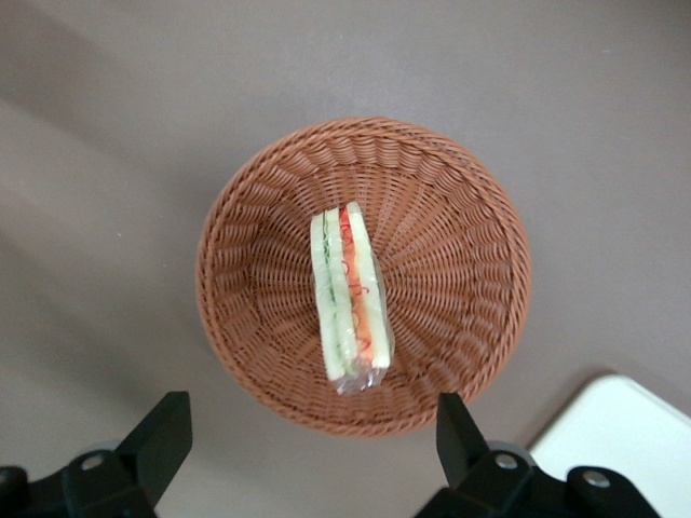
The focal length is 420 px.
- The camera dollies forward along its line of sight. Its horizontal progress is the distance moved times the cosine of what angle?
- ~77 deg
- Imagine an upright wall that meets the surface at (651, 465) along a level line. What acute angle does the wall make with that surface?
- ~90 deg
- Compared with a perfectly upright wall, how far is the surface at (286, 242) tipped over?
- ~89 deg
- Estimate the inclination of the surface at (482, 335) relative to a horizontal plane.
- ~62 deg
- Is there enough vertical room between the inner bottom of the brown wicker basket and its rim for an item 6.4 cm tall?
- nope
